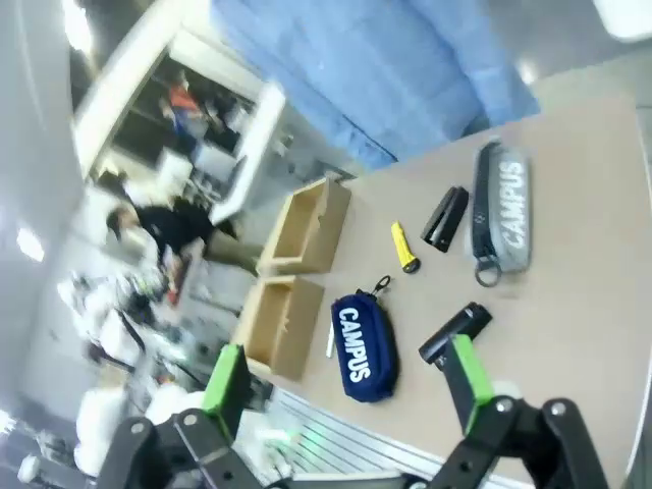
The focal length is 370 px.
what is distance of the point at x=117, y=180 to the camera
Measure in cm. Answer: 526.6 centimetres
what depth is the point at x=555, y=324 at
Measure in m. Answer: 0.413 metres
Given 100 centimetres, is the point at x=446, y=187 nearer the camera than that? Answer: yes
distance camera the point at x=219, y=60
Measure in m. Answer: 5.136 metres
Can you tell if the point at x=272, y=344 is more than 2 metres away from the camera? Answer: no
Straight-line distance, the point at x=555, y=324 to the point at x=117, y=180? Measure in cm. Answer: 625.0 centimetres
